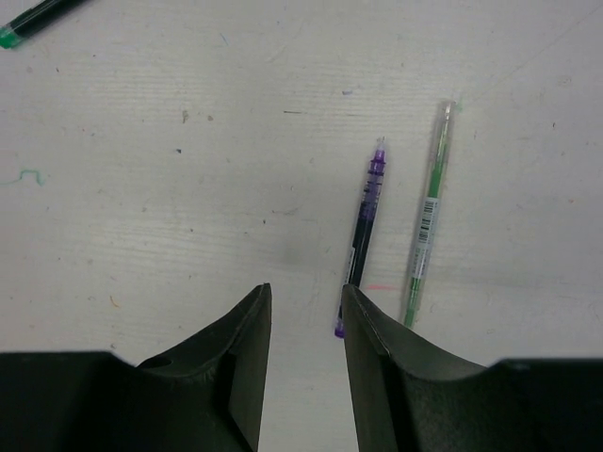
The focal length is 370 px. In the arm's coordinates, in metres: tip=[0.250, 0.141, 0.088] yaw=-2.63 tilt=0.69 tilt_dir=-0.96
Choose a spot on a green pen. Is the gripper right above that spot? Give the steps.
Green pen: at (438, 159)
Spot straight below the gripper: (317, 237)
Gap right in the picture ≈ 0.068 m
Gap up in the picture ≈ 0.047 m
Picture right, in the arm's axes = (cos(yaw), sin(yaw)) = (cos(-2.63), sin(-2.63)) = (-0.872, -0.490)
Picture up, in the arm's axes = (-sin(yaw), cos(yaw)) = (0.490, -0.872)
Move = gap right × picture right + gap up × picture up = 0.068 × (-0.872, -0.490) + 0.047 × (0.490, -0.872) = (-0.036, -0.074) m
Target = tip + move = (0.250, 0.141) + (-0.036, -0.074) = (0.214, 0.067) m
Length of the move = √((-0.036)² + (-0.074)²) = 0.082 m
Lined up (within 0.02 m)? 0.082 ≥ 0.02, so no
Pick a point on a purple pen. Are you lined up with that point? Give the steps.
Purple pen: at (359, 251)
Spot straight below the gripper: (317, 237)
Gap right in the picture ≈ 0.025 m
Gap up in the picture ≈ -0.007 m
Picture right, in the arm's axes = (cos(yaw), sin(yaw)) = (cos(-2.63), sin(-2.63)) = (-0.872, -0.490)
Picture up, in the arm's axes = (-sin(yaw), cos(yaw)) = (0.490, -0.872)
Move = gap right × picture right + gap up × picture up = 0.025 × (-0.872, -0.490) + (-0.007) × (0.490, -0.872) = (-0.025, -0.006) m
Target = tip + move = (0.250, 0.141) + (-0.025, -0.006) = (0.225, 0.135) m
Length of the move = √((-0.025)² + (-0.006)²) = 0.026 m
Lined up (within 0.02 m)? 0.026 ≥ 0.02, so no
